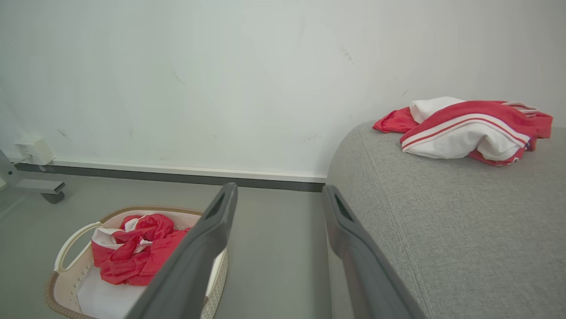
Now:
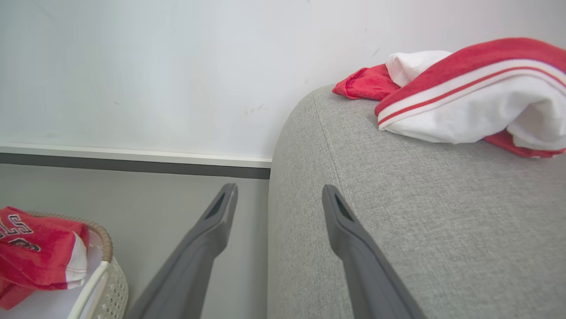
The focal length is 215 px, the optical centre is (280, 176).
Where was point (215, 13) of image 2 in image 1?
[288, 76]
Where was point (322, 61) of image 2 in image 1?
[363, 102]
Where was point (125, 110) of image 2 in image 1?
[220, 141]
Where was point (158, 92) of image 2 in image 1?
[244, 129]
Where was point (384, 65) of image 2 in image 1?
[408, 108]
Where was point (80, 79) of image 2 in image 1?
[194, 121]
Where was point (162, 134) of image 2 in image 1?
[242, 158]
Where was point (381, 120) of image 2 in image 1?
[403, 146]
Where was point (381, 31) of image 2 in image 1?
[408, 78]
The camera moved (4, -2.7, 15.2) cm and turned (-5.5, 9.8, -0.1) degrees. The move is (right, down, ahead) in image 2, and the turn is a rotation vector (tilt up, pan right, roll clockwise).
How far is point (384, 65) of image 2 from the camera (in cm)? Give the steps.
Same point in image 1: (408, 108)
Lens distortion: small
With the camera's turn undone = (408, 108) rotated by (5.5, -9.8, 0.1) degrees = (366, 91)
Shift in y = 91 - 65 = 26 px
Pixels from centre = 91 - 176 = -85 px
Depth = (focal length * move down - pixels from centre * move ahead) / shift = (215 * (-2.7) - (-85) * 15.2) / 26 = (-580.5 - (-1292)) / 26 = 711.5 / 26 = 27.4 cm
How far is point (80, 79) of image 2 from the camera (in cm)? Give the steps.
Same point in image 1: (194, 121)
Lens distortion: too large to triangulate
Estimated depth: about 40.2 cm
